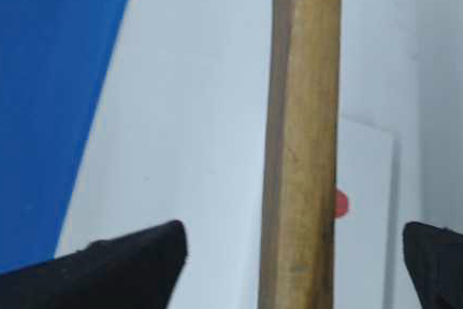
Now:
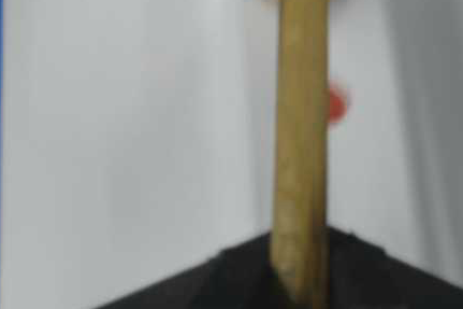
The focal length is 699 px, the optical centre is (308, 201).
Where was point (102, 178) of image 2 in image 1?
out of view
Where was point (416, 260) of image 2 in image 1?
out of view
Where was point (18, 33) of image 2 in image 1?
[98, 202]
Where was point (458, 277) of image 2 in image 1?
out of view
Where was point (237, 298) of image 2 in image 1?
on the gripper
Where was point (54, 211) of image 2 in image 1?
out of view
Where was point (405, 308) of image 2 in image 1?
on the gripper
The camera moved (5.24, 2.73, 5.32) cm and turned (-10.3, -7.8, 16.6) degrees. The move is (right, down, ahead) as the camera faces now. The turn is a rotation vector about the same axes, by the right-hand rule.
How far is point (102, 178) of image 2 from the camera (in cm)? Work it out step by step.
Same point in image 1: out of view, so can't triangulate
Estimated depth ≈ 24.5 cm
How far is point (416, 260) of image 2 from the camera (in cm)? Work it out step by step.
Same point in image 1: out of view, so can't triangulate
Estimated depth ≈ 23.6 cm
